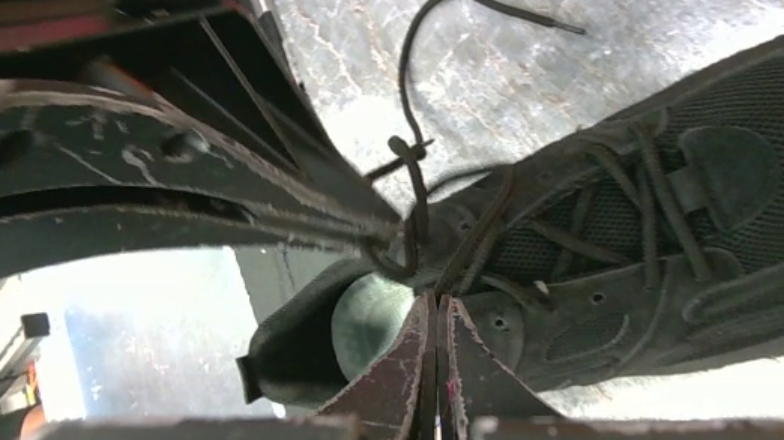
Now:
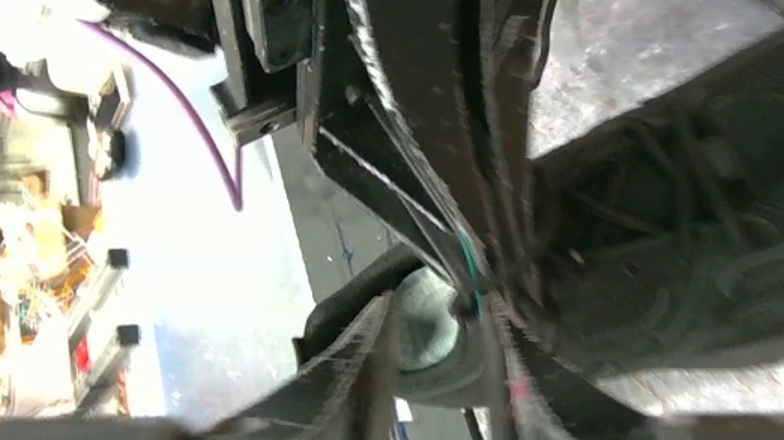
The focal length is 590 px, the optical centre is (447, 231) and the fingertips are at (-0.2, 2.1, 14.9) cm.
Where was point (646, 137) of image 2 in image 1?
[610, 163]
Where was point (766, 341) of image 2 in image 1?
[717, 355]
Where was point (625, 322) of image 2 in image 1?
[588, 345]
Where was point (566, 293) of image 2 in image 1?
[533, 320]
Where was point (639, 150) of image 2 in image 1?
[603, 177]
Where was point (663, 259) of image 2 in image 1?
[627, 288]
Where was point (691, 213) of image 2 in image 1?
[656, 244]
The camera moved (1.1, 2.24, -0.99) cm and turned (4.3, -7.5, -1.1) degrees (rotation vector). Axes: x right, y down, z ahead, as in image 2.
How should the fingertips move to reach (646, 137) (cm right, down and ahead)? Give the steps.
In image 1: (610, 163)
Lens distortion: small
Corrected for the turn = (610, 163) rotated by (-4.3, 7.5, 1.1) degrees = (696, 210)
Disparity in y = 210 - 137 = 73 px
Pixels from centre = 210 - 231 = -21 px
Depth = (focal length × move down - pixels from centre × move ahead) / disparity = (590 × 2.24 - (-21) × (-0.99)) / 73 = (1321.6 - 20.79) / 73 = 1300.81 / 73 = 17.8 cm
Right of the camera = (x - centre x) × depth / focal length = (646 - 447) × 17.8 / 590 = 6.0 cm
Down from the camera = (y - centre y) × depth / focal length = (137 - 231) × 17.8 / 590 = -2.8 cm
Offset = (right, down, depth) - fingertips = (6.0, -2.8, 17.8) - (-0.2, 2.1, 14.9) = (6.2, -4.9, 2.9) cm
If I closed now, would that point be between the fingertips? no
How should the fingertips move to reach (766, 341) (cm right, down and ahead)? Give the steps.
In image 1: (717, 355)
Lens distortion: small
Corrected for the turn = (717, 355) rotated by (-4.3, 7.5, 1.1) degrees = (821, 420)
Disparity in y = 420 - 341 = 79 px
Pixels from centre = 420 - 231 = 189 px
Depth = (focal length × move down - pixels from centre × move ahead) / disparity = (590 × 2.24 - 189 × (-0.99)) / 79 = (1321.6 - (-187.11)) / 79 = 1508.71 / 79 = 19.1 cm
Right of the camera = (x - centre x) × depth / focal length = (766 - 447) × 19.1 / 590 = 10.3 cm
Down from the camera = (y - centre y) × depth / focal length = (341 - 231) × 19.1 / 590 = 3.6 cm
Offset = (right, down, depth) - fingertips = (10.3, 3.6, 19.1) - (-0.2, 2.1, 14.9) = (10.5, 1.5, 4.2) cm
If I closed now, would that point be between the fingertips? no
